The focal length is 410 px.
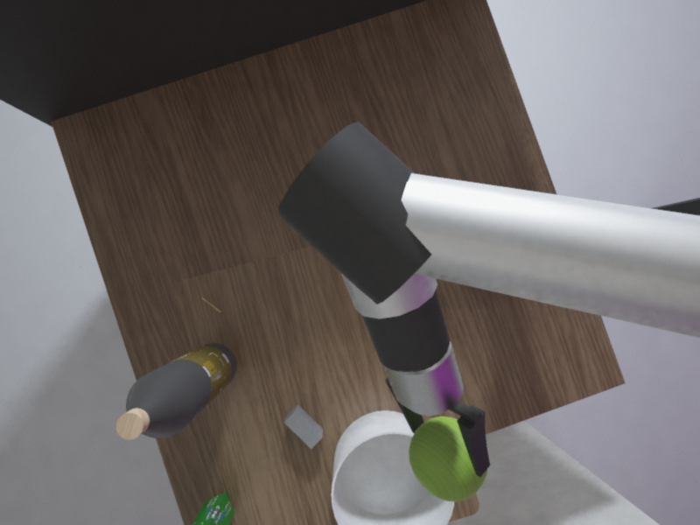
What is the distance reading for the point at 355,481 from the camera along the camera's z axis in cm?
76.9

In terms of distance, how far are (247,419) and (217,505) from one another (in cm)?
14.7

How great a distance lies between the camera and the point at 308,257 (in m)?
0.786

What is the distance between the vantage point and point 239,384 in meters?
0.773

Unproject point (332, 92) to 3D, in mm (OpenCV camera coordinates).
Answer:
(-33, -332, 800)

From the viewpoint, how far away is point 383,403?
780 millimetres

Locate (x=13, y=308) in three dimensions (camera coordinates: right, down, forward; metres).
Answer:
(-1.211, 0.165, 1.476)

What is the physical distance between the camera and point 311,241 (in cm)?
29.6

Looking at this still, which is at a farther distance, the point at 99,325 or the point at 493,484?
the point at 99,325

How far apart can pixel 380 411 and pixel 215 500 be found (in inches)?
13.34

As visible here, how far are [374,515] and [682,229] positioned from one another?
2.421ft

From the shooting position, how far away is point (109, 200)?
2.559 feet

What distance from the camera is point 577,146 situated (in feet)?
5.111

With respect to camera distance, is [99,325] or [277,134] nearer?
[277,134]

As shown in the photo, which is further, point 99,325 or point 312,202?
point 99,325

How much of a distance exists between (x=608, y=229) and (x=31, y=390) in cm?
184.8

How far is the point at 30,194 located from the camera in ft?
4.896
